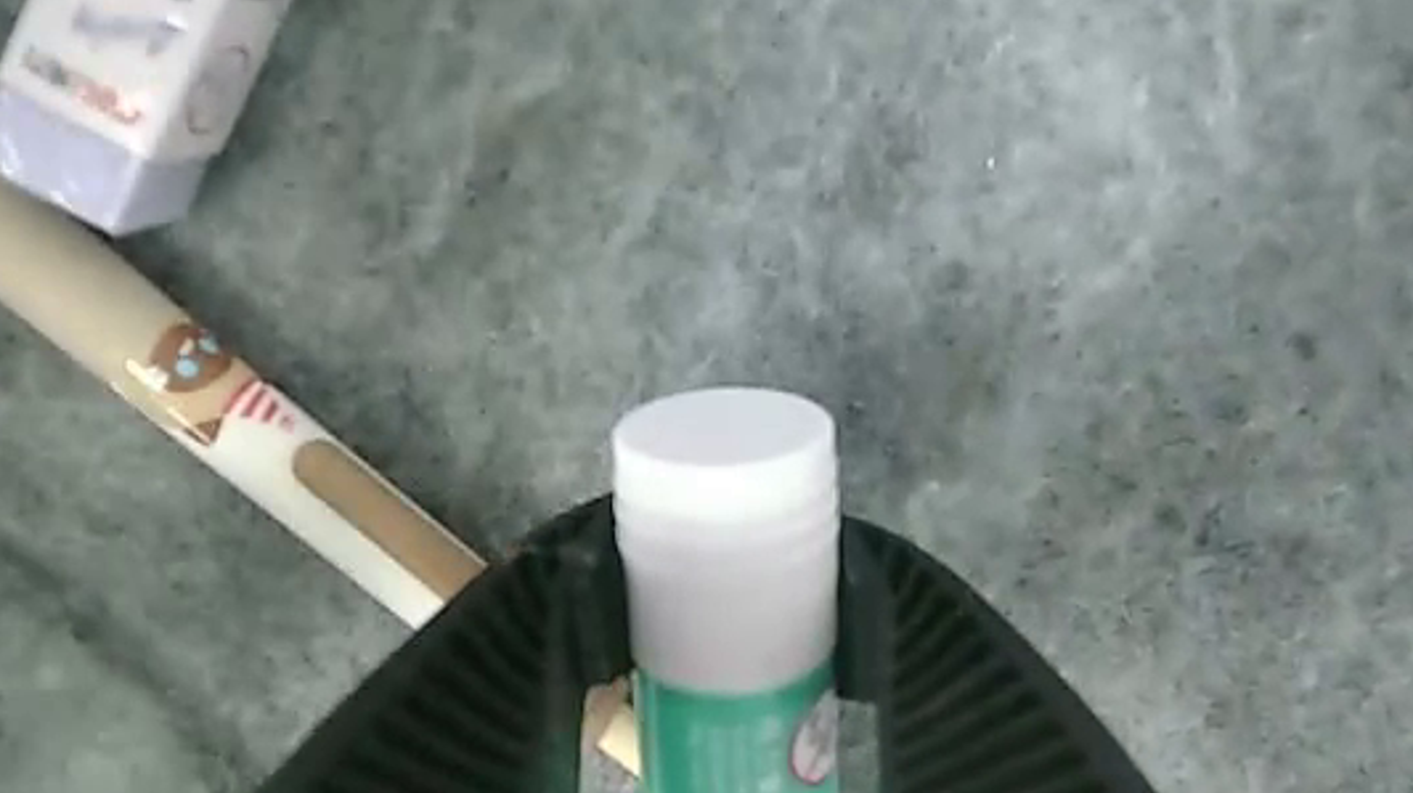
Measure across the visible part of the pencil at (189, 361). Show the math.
True span ≈ 1.1 cm
Endpoints: (146, 416), (214, 331)
Apparent span = √((214 − 146)² + (416 − 331)²) = 109 px
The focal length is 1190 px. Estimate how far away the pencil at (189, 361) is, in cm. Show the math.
Distance = focal length × true span ÷ apparent span = 1190 × 1.1 ÷ 109 = 12.0 cm
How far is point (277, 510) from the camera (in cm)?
13.3
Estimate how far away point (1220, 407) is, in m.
0.145
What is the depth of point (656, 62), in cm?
13.2
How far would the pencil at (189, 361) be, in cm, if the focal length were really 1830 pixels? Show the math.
Distance = focal length × true span ÷ apparent span = 1830 × 1.1 ÷ 109 = 18.5 cm
